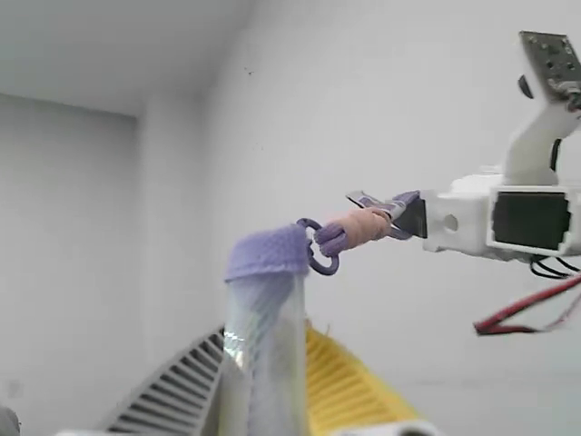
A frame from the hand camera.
Estimate depth: the point at (200, 326).
A) 1.20 meters
B) 1.78 meters
B)
